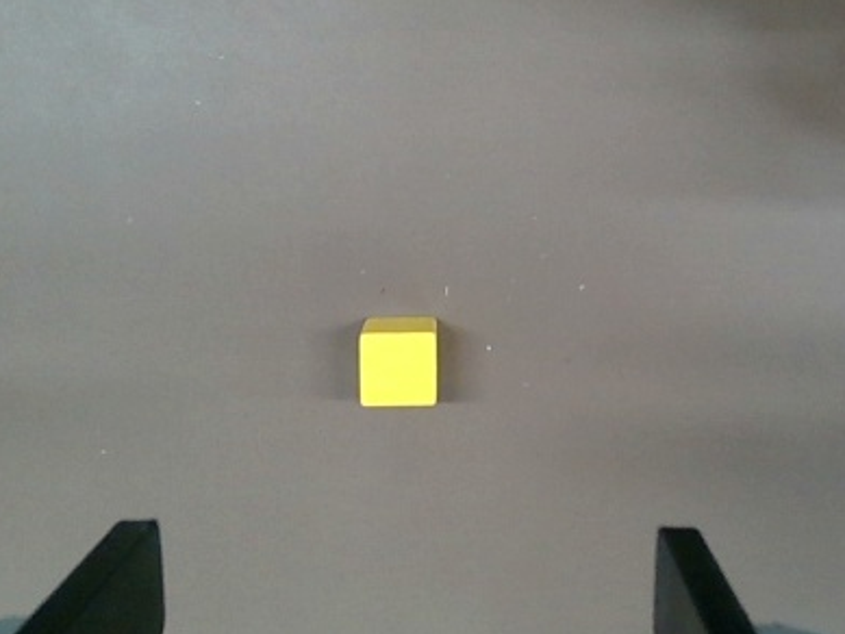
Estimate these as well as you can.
approach-axis distance from the fingertips to the yellow block near (396, 348) ... 378 mm
fingertip-to-yellow block near (396, 348) lateral offset ... left by 35 mm
